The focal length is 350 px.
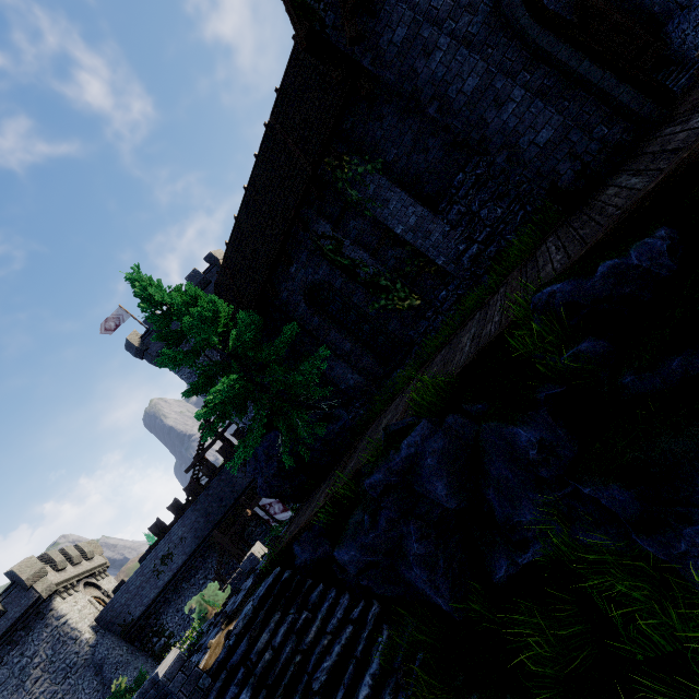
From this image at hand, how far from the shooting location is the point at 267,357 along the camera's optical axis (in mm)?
11414

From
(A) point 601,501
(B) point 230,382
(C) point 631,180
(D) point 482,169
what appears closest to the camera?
(A) point 601,501

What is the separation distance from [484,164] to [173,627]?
37197mm

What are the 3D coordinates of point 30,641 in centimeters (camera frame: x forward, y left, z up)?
(2470, 2258, -2065)

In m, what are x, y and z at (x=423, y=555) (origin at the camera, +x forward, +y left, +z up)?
(4.84, -1.02, -2.85)

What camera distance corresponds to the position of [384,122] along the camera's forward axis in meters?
9.27

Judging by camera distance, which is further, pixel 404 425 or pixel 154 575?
pixel 154 575

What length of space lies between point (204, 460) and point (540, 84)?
3571cm

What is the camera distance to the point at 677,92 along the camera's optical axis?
528 centimetres

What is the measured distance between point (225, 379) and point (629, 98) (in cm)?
1011

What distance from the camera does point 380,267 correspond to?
10.8m

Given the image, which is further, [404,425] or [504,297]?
[504,297]

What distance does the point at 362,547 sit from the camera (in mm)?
5312

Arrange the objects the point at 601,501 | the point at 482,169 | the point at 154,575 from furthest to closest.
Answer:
the point at 154,575, the point at 482,169, the point at 601,501

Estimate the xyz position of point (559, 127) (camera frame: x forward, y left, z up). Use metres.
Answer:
(5.58, -3.36, 3.55)

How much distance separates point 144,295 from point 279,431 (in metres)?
6.30

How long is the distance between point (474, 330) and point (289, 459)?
635cm

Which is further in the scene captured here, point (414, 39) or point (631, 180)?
point (414, 39)

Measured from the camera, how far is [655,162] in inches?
157

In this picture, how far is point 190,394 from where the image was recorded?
442 inches

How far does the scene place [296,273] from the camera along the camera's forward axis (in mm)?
12352

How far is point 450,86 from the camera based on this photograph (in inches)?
234

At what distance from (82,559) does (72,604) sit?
17.5 feet
